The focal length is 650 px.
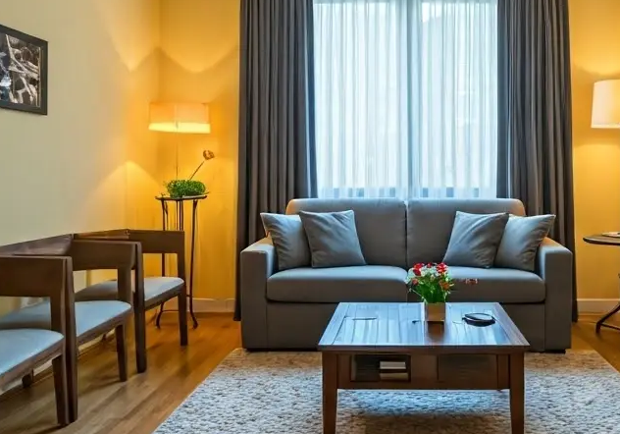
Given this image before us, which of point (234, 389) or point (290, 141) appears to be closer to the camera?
point (234, 389)

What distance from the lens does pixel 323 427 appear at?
2.77m

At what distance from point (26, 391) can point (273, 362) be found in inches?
48.8

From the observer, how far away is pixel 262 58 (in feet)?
16.6

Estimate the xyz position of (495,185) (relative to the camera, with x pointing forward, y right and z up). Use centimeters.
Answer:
(489, 144, 24)

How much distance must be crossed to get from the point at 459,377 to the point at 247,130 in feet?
9.64

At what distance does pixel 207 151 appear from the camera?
5.26 metres

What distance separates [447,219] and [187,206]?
6.72 feet

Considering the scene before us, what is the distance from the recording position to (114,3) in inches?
180

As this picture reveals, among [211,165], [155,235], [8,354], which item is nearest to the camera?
[8,354]

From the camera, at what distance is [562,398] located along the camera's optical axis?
308 centimetres

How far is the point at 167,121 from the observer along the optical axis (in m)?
4.86

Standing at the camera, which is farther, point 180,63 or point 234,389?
point 180,63

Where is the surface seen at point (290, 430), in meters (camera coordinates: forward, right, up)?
(2.89, -0.06, -0.89)

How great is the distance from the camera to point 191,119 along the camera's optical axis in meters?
4.83

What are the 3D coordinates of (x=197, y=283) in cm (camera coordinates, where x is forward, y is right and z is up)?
(537, -85, -50)

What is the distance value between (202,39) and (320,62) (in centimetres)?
96

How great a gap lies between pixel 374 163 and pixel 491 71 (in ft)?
3.83

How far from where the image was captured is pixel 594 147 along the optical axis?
15.8ft

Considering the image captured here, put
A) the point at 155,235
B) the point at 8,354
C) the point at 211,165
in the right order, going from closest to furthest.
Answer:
the point at 8,354 < the point at 155,235 < the point at 211,165

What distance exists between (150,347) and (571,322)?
2.65m

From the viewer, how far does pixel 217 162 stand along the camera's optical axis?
5.28 meters

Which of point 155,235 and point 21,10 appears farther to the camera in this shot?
point 155,235
